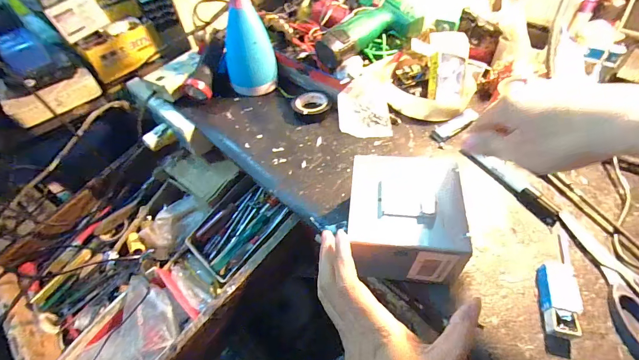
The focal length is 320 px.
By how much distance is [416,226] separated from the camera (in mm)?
294

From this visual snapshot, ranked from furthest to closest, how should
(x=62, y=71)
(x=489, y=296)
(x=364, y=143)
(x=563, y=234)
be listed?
(x=62, y=71) > (x=364, y=143) > (x=563, y=234) > (x=489, y=296)

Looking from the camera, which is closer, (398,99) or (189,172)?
(398,99)

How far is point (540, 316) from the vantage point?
31.4cm

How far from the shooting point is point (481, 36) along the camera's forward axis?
55.1 cm

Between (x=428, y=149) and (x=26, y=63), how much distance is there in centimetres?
65.7

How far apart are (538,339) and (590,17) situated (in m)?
0.563

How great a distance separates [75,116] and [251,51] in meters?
0.320

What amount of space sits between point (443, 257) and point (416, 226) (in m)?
0.038

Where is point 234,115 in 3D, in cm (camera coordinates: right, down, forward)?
(-14.0, -10.6, 53.6)

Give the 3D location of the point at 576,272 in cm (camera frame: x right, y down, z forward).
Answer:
(26.9, 9.7, 34.0)

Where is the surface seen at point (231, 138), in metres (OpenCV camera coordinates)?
(-0.138, -0.065, 0.511)

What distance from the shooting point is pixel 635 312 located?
1.005ft

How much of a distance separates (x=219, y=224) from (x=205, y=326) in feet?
0.521

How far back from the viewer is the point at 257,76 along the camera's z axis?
53.6cm

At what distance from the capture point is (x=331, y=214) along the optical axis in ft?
1.334

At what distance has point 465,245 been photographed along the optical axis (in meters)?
0.286

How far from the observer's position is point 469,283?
0.340 metres

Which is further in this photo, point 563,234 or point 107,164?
point 107,164

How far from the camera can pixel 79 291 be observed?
559 millimetres

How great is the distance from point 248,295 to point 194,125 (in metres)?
0.534

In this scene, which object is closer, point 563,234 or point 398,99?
point 563,234

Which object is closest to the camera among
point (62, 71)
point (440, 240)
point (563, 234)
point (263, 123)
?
point (440, 240)
